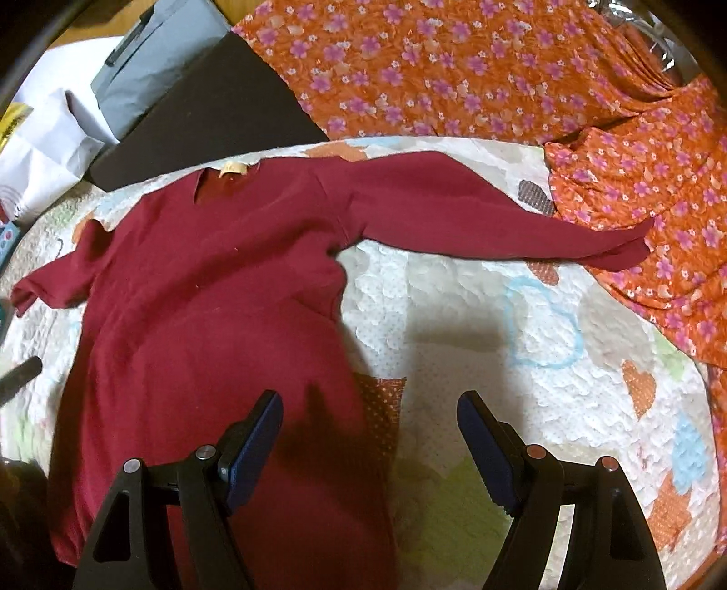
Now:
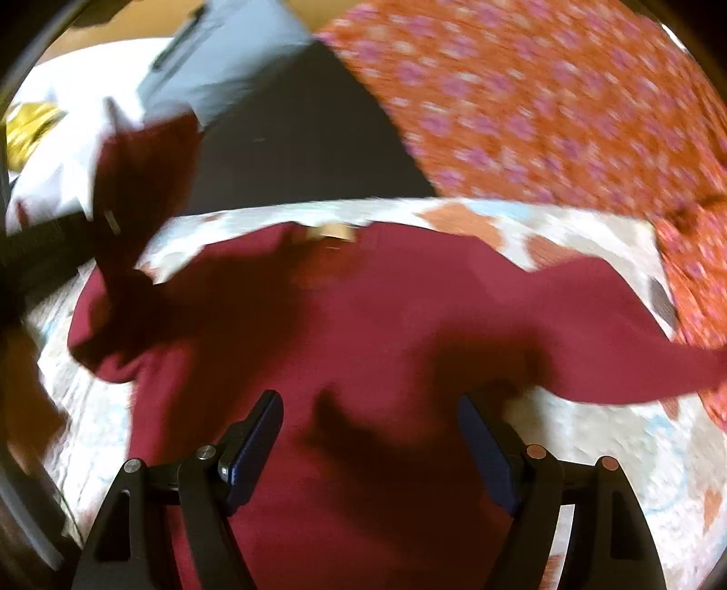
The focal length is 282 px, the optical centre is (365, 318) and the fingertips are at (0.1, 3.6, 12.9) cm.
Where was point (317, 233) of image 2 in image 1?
[221, 172]
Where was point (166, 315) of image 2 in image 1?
[112, 248]
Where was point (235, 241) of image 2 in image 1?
[165, 189]
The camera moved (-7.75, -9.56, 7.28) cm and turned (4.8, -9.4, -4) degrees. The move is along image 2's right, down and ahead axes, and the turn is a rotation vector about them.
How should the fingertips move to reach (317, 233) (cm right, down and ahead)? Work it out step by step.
Same point in image 1: (221, 172)
Lens distortion: too large to triangulate
Depth by eye: about 28.9 cm
Right of the camera: about -5.2 cm
Down from the camera: about -9.1 cm
Offset = (right, down, depth) - fingertips = (-5.2, -9.1, 28.9) - (0.1, 3.6, 12.9) = (-5.3, -12.7, 16.0) cm
If I closed now, would that point be between the fingertips? no
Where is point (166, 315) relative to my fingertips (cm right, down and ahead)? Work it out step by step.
Same point in image 1: (112, 248)
Lens distortion: too large to triangulate
Depth by eye: about 25.6 cm
Right of the camera: about -22.1 cm
Down from the camera: about -0.4 cm
Offset = (right, down, depth) - fingertips = (-22.1, -0.4, 25.6) - (0.1, 3.6, 12.9) = (-22.2, -4.0, 12.7) cm
If I closed now, would that point be between the fingertips? no
